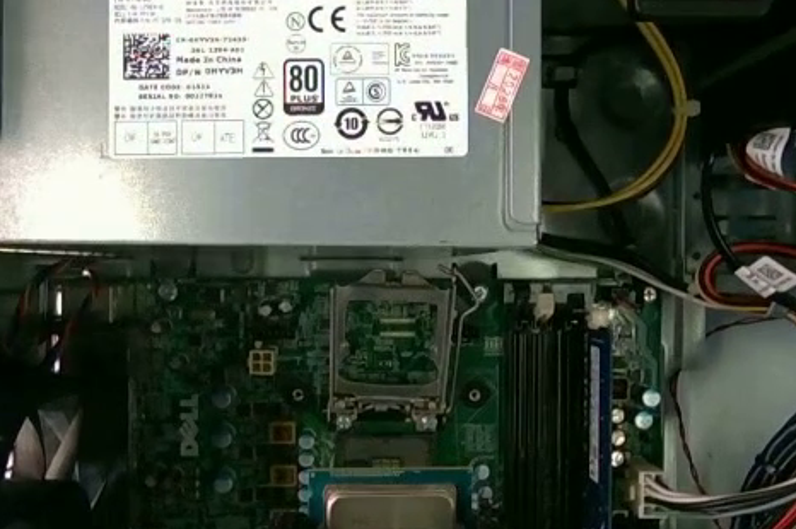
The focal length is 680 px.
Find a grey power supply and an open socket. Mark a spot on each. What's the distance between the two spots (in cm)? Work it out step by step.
Grey power supply: at (269, 62), depth ~ 14.6 cm
Open socket: at (392, 342), depth ~ 28.8 cm
Gap in the image plane ~ 8.2 cm
Depth gap = 28.8 - 14.6 = 14.2 cm
Straight-line distance = sqrt(gap in the image plane**2 + depth gap**2) = sqrt(8.2**2 + 14.2**2) = 16.4 cm
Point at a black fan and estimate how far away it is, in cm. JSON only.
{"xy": [28, 488], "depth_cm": 18.5}
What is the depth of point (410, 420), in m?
0.287
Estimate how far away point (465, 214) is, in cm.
14.6
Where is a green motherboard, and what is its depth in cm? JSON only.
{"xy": [216, 388], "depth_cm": 28.5}
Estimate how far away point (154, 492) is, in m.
0.288
